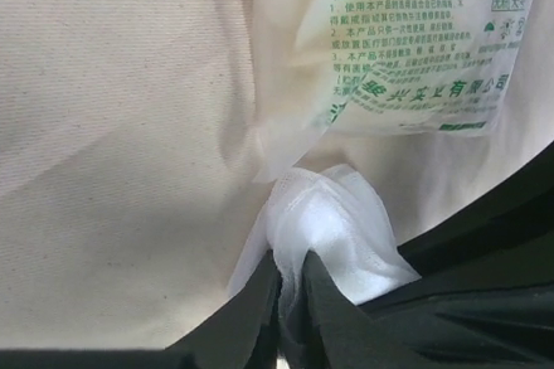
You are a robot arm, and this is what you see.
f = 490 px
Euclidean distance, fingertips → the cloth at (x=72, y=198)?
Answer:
6.5 centimetres
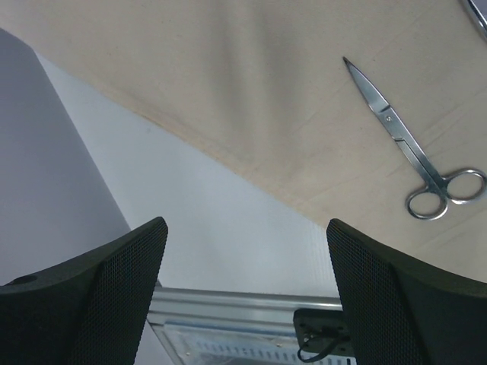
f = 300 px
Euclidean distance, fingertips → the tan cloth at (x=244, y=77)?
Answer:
10.3 centimetres
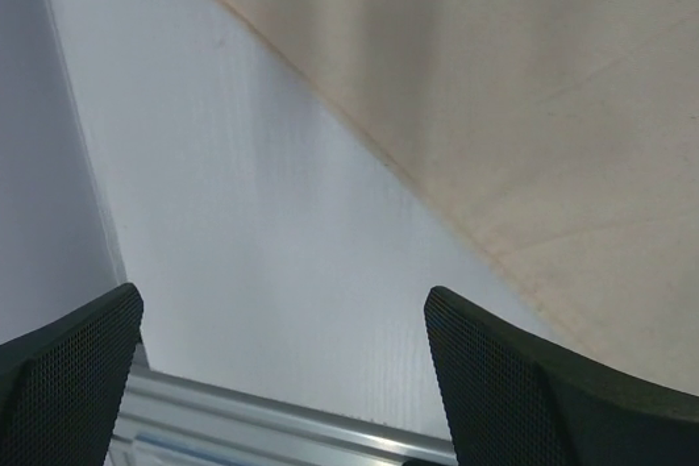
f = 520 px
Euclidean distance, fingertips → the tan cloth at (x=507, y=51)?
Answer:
10.8 centimetres
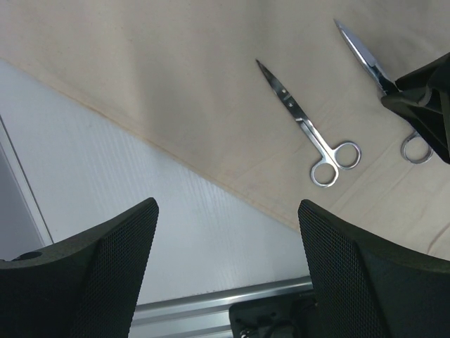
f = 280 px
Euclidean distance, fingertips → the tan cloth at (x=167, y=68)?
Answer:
14.4 centimetres
